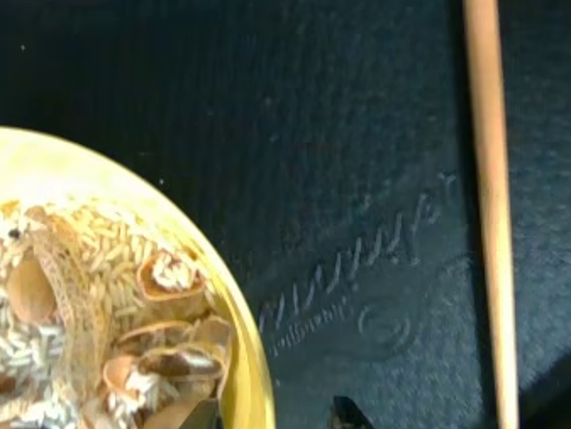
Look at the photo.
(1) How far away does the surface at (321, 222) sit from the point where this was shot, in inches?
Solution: 6.0 in
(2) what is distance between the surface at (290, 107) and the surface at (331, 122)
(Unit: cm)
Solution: 1.2 cm
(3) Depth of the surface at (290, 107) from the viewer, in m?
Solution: 0.152 m
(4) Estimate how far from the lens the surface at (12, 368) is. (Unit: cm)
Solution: 13.4 cm
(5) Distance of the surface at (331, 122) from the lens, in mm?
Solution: 152 mm
